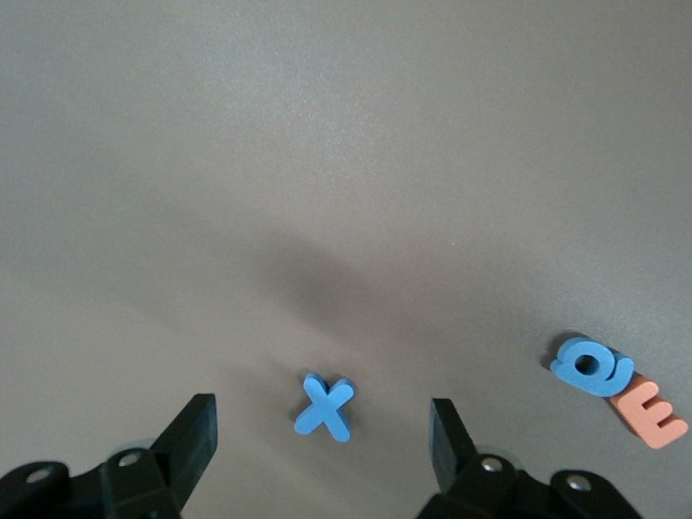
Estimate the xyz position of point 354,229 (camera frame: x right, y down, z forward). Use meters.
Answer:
(0.002, -0.017, 0.206)

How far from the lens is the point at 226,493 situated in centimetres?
23.3

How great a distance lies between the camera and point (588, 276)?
7.89 inches

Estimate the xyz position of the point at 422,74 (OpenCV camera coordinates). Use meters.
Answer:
(0.034, -0.088, 0.194)

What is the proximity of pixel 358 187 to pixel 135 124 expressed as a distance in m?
0.12

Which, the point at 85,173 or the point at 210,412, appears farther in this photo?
the point at 85,173

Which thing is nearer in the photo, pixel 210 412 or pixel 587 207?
pixel 210 412

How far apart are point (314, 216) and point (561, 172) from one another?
119 millimetres

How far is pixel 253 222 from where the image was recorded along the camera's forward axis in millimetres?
210

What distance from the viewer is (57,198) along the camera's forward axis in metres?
0.22

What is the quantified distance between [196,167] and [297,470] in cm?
16.9

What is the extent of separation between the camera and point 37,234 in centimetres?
22.0

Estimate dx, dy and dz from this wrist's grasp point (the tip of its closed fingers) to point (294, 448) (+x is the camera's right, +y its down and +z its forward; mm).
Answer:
(-19, 37, 61)

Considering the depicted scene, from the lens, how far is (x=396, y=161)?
0.657 ft

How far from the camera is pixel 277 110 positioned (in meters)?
0.20

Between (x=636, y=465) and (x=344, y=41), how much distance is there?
0.26 m

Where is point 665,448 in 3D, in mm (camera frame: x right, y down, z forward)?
(159, 92, 209)

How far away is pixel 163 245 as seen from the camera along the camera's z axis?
0.21 m

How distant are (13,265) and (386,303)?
0.20 metres

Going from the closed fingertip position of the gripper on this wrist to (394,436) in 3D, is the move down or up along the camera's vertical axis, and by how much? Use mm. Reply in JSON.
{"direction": "down", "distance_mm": 28}

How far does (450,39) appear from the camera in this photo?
7.51 inches

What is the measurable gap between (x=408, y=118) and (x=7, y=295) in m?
0.23

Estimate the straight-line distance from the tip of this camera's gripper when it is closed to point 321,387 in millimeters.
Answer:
48

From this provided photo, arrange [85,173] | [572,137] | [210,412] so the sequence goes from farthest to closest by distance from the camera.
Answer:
[85,173]
[572,137]
[210,412]

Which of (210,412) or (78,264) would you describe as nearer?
(210,412)

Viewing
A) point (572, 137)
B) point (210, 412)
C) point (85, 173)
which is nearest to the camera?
point (210, 412)

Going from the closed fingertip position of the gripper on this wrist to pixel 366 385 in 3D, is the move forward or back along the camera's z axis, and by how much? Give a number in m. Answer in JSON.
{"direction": "forward", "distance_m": 0.053}
